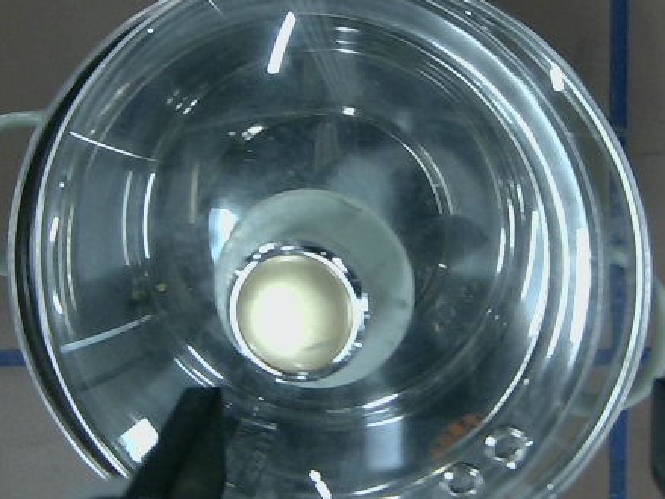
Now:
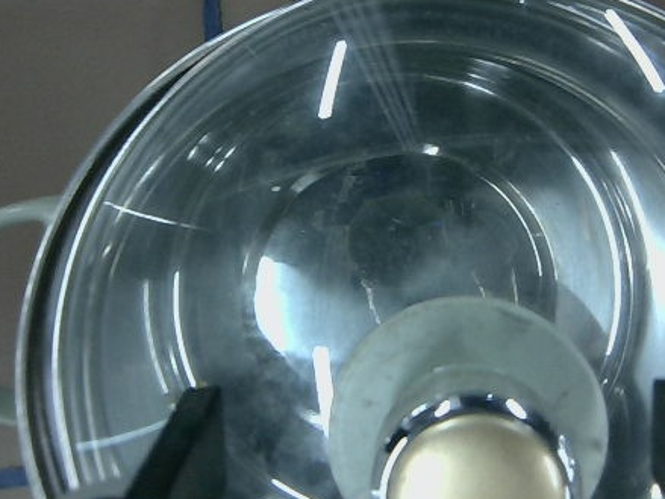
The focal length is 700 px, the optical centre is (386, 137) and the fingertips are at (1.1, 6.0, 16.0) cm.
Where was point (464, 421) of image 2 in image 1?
[300, 261]
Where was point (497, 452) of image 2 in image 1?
[320, 286]
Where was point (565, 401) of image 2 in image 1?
[382, 270]
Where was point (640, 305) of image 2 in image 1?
[516, 256]
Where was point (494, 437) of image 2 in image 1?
[319, 274]
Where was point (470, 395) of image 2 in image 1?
[309, 246]
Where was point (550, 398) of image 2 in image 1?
[370, 266]
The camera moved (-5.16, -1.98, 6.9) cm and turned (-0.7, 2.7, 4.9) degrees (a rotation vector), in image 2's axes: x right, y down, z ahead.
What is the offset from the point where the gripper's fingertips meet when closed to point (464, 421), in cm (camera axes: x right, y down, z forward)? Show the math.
Same point in image 1: (300, 261)
Lens distortion: small
With the camera's turn undone = (300, 261) rotated by (0.7, -2.7, -4.9) degrees = (277, 261)
Disparity in x = 277 - 464 = -187 px
Pixels from centre = 277 - 386 = -109 px
Depth = (focal length · move right - pixels from centre · move ahead) / disparity = (700 · (-5.16) - (-109) · 6.9) / (-187) = (-3612 - (-752.1)) / (-187) = -2859.9 / (-187) = 15.3 cm
Right of the camera = (x - centre x) · depth / focal length = (464 - 386) · 15.3 / 700 = 1.7 cm
Down from the camera = (y - centre y) · depth / focal length = (421 - 137) · 15.3 / 700 = 6.2 cm
Offset = (right, down, depth) - fingertips = (1.7, 6.2, 15.3) - (1.1, 6.0, 16.0) = (0.6, 0.2, -0.7) cm
Between the fingers? yes
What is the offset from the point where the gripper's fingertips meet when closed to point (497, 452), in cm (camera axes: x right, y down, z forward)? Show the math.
Same point in image 1: (320, 286)
Lens distortion: small
With the camera's turn undone = (320, 286) rotated by (0.7, -2.7, -4.9) degrees = (299, 284)
Disparity in x = 299 - 497 = -198 px
Pixels from centre = 299 - 386 = -87 px
Depth = (focal length · move right - pixels from centre · move ahead) / disparity = (700 · (-5.16) - (-87) · 6.9) / (-198) = (-3612 - (-600.3)) / (-198) = -3011.7 / (-198) = 15.2 cm
Right of the camera = (x - centre x) · depth / focal length = (497 - 386) · 15.2 / 700 = 2.4 cm
Down from the camera = (y - centre y) · depth / focal length = (452 - 137) · 15.2 / 700 = 6.8 cm
Offset = (right, down, depth) - fingertips = (2.4, 6.8, 15.2) - (1.1, 6.0, 16.0) = (1.3, 0.8, -0.8) cm
Between the fingers? yes
